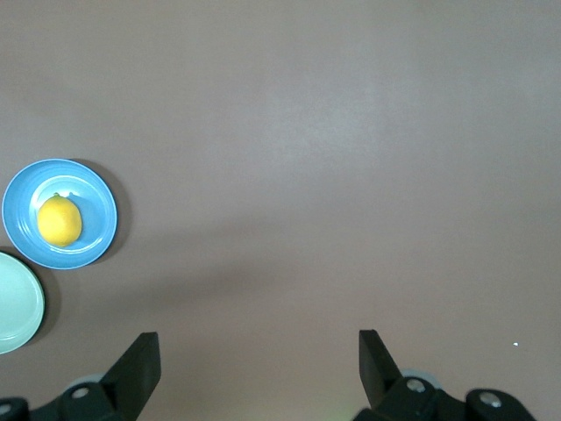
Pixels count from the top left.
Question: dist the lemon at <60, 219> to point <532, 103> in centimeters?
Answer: 85.6 centimetres

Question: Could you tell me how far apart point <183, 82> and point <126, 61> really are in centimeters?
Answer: 10.4 centimetres

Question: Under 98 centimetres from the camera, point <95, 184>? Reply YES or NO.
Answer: YES

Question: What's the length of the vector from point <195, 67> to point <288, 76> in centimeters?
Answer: 16.4 centimetres

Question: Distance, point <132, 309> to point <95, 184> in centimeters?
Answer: 24.2 centimetres

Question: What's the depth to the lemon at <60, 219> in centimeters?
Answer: 55.8 centimetres

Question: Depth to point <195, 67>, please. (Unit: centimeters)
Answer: 59.2 centimetres

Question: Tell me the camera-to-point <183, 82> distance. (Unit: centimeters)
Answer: 59.4 centimetres

